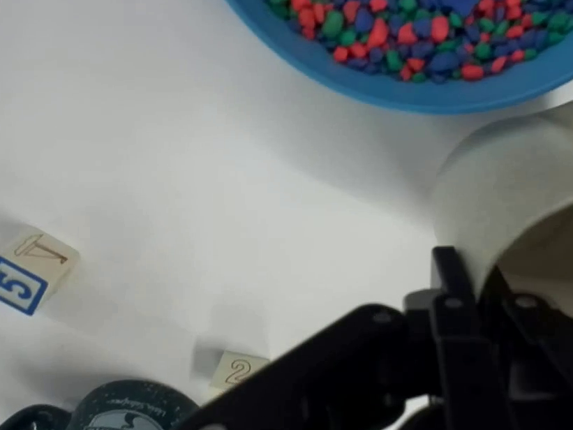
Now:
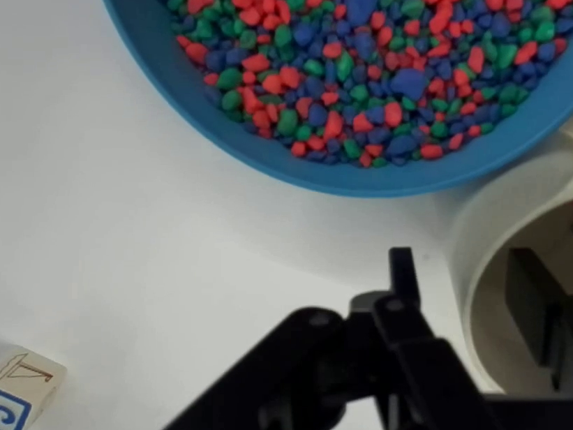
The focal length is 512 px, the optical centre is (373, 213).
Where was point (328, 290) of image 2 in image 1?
[342, 204]
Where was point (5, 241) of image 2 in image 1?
[25, 120]
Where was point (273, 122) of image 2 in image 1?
[318, 23]
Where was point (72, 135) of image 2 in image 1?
[101, 18]
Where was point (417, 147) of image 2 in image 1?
[459, 66]
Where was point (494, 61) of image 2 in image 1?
out of view
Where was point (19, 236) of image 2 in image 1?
[40, 118]
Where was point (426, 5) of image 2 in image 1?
out of view
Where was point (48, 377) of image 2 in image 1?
[63, 260]
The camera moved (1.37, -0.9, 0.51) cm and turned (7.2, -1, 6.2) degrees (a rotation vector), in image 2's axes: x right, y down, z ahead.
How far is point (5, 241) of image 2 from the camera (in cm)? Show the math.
Match in image 1: (25, 120)
Lens distortion: small
Without the rotation = (25, 120) rotated by (-7.2, 1, -6.2) degrees = (37, 222)
Shift in x = 37 - 5 = 32 px
Pixels from centre = 37 - 373 = -336 px
Depth = (focal length × move right - pixels from centre × move ahead) / shift = (512 × 1.37 - (-336) × 0.51) / 32 = (701.44 - (-171.36)) / 32 = 872.8 / 32 = 27.3 cm
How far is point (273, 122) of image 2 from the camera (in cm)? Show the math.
Match in image 1: (318, 23)
Lens distortion: small
Without the rotation = (318, 23) rotated by (-7.2, 1, -6.2) degrees = (313, 100)
Shift in x = 313 - 273 = 40 px
Pixels from centre = 313 - 373 = -60 px
Depth = (focal length × move right - pixels from centre × move ahead) / shift = (512 × 1.37 - (-60) × 0.51) / 40 = (701.44 - (-30.6)) / 40 = 732.04 / 40 = 18.3 cm
